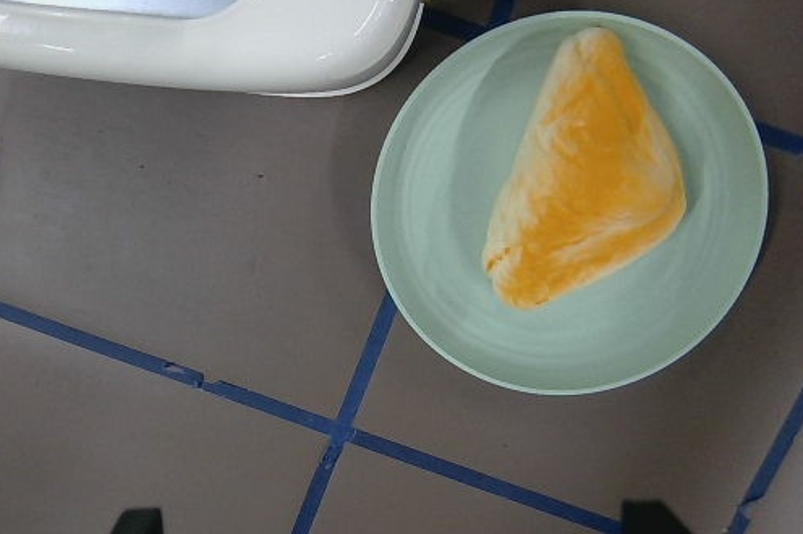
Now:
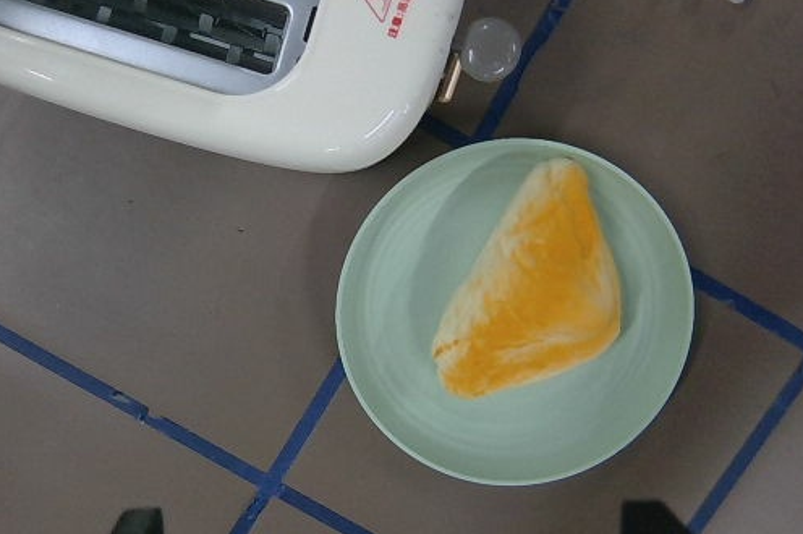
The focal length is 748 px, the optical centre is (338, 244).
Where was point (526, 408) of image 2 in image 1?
[597, 308]
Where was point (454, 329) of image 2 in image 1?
[502, 237]
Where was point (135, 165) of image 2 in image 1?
[138, 128]
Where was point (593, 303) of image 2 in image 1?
[650, 180]
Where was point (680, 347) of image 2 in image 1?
[757, 212]
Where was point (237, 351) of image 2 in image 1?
[281, 302]
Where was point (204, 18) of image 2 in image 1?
out of view
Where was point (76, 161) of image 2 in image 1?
[79, 135]
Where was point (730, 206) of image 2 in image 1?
[791, 45]
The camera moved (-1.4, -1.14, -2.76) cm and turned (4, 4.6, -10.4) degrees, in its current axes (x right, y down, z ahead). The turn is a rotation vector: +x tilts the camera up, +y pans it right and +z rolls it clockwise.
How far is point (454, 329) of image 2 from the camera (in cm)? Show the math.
Same point in image 1: (502, 237)
Lens distortion: small
Corrected for the turn = (502, 237) rotated by (-4, -4.6, 10.4) degrees = (435, 313)
Parallax in x = 435 - 454 = -19 px
Pixels from centre = 435 - 338 = 97 px
Depth = (focal length * move right - pixels from centre * move ahead) / parallax = (748 * (-1.4) - 97 * (-2.76)) / (-19) = (-1047.2 - (-267.72)) / (-19) = -779.48 / (-19) = 41.0 cm
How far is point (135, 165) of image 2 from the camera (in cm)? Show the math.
Same point in image 1: (138, 128)
Lens distortion: small
Corrected for the turn = (138, 128) rotated by (-4, -4.6, 10.4) degrees = (95, 139)
Parallax in x = 95 - 135 = -40 px
Pixels from centre = 95 - 338 = -243 px
Depth = (focal length * move right - pixels from centre * move ahead) / parallax = (748 * (-1.4) - (-243) * (-2.76)) / (-40) = (-1047.2 - 670.68) / (-40) = -1717.88 / (-40) = 42.9 cm
